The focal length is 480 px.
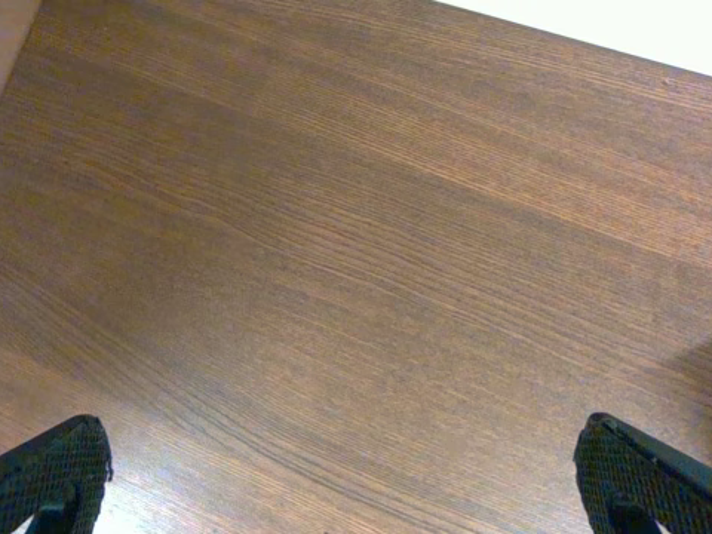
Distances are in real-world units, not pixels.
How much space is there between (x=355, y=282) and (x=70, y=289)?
0.261 meters

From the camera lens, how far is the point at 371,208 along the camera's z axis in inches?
15.99

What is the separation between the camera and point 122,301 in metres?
0.423

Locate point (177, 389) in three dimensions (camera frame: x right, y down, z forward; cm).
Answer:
(-15.3, 10.5, 40.9)

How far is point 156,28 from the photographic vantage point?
0.448m

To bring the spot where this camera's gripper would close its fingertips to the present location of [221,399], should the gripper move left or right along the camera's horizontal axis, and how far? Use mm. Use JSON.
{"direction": "left", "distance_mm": 111}

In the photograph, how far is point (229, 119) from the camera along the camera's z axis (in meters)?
0.430

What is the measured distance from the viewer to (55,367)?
425 millimetres

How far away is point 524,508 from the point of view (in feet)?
1.206

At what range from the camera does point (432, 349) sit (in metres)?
0.388

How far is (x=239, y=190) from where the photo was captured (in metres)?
0.421

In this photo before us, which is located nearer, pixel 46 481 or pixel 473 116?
pixel 46 481

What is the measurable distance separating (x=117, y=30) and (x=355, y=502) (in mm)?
477

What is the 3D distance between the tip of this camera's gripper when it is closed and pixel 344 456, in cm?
31.5

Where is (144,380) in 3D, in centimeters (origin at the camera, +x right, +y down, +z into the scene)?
(-18.4, 9.8, 41.3)

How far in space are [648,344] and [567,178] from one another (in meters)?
0.143

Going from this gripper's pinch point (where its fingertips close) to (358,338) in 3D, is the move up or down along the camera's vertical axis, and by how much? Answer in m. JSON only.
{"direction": "down", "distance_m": 0.025}

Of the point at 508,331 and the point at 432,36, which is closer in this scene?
the point at 508,331

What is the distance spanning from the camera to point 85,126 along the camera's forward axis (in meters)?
0.446

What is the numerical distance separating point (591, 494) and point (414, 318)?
0.301 meters

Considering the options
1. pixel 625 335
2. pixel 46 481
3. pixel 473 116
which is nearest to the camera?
pixel 46 481

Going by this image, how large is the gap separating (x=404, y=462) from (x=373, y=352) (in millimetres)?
89

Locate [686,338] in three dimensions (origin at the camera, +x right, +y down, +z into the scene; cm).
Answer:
(25.1, 5.5, 36.8)

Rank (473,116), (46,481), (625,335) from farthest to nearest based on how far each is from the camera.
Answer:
(473,116) > (625,335) > (46,481)

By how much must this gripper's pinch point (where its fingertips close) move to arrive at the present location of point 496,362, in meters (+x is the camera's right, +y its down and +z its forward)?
(0.113, 0.041, 0.286)

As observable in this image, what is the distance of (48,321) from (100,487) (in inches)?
16.08

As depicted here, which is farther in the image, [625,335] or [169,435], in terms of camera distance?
[169,435]
